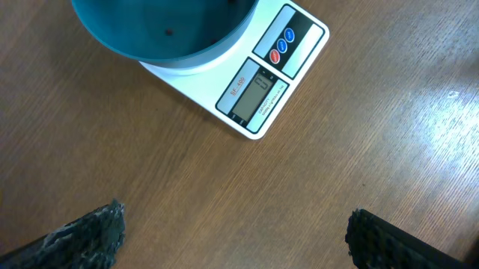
Prompt: Is the display narrow enough for the robot's fingers, which open to 50 mm? Write 1 for yes and 0 for no.
Response: 1

Prompt: Tell me the move, in the camera's own directions (left/right, up/down, forward/back), that brings the white scale seen at column 242, row 86 to where the display seen at column 257, row 90 is.
Response: Right by 16 mm, then down by 5 mm, then forward by 0 mm.

